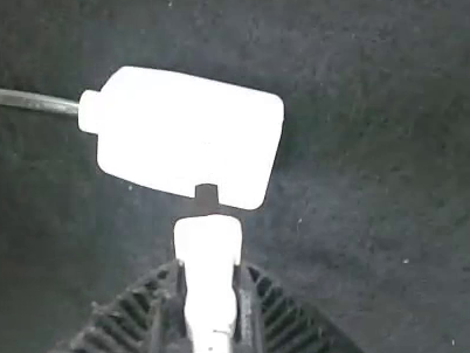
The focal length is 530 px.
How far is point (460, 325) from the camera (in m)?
0.198
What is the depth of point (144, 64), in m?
0.149
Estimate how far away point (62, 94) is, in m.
0.156
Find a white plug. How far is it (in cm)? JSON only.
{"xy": [173, 131], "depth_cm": 14.2}
